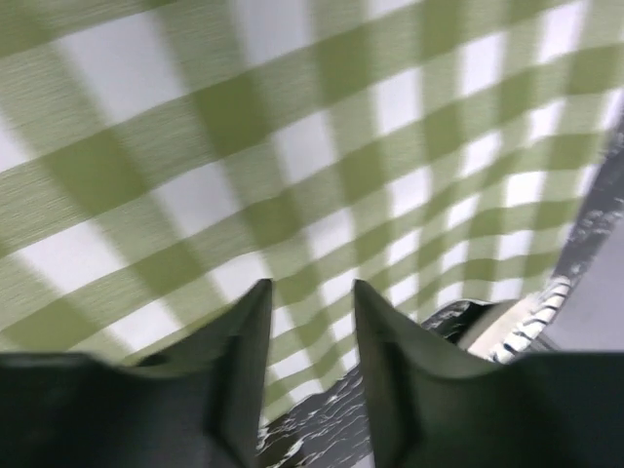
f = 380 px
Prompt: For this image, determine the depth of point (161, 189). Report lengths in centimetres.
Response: About 13.4 cm.

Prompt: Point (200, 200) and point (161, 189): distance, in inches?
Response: It's about 0.6 in.

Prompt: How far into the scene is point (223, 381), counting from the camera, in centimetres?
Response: Roughly 7.1 cm from the viewpoint.

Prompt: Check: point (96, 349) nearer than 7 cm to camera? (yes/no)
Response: No.

